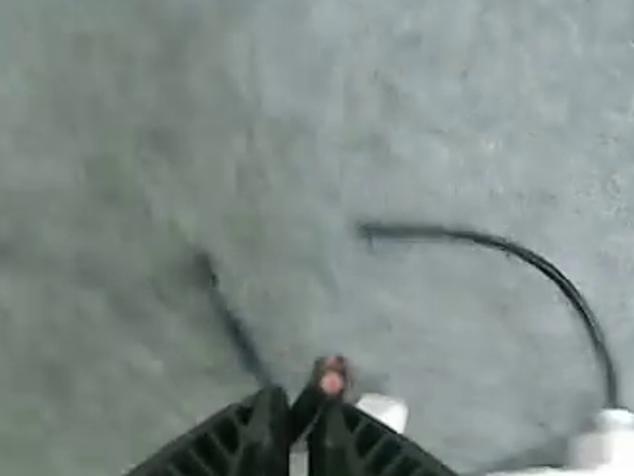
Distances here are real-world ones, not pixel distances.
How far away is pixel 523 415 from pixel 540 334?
0.101 ft

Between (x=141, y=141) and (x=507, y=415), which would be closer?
(x=141, y=141)

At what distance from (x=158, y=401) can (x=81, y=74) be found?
94 millimetres

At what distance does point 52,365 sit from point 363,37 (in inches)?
5.96

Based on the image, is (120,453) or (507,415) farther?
(507,415)

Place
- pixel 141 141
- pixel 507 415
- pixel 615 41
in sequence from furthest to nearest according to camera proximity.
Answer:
pixel 615 41, pixel 507 415, pixel 141 141

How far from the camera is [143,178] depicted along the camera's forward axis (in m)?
0.251

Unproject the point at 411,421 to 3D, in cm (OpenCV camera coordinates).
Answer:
(3.0, 5.8, 27.3)

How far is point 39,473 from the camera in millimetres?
218

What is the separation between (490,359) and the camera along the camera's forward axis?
294mm

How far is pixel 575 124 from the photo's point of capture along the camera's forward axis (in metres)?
0.341

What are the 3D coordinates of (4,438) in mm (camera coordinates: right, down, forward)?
(-77, 49, 216)

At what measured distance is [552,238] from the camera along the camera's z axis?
1.054 ft

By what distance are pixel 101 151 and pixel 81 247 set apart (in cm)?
2.9

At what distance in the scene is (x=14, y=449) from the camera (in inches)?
8.54

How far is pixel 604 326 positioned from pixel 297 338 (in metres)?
0.130

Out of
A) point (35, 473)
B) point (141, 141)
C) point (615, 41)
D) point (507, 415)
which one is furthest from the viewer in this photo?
point (615, 41)

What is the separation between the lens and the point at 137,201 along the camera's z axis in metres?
0.248

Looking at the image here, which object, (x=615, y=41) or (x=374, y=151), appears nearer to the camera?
(x=374, y=151)

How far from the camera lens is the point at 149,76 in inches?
10.25

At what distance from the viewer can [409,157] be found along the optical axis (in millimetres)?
299

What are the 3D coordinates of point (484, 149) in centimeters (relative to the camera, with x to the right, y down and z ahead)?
(6.1, -3.2, 31.6)
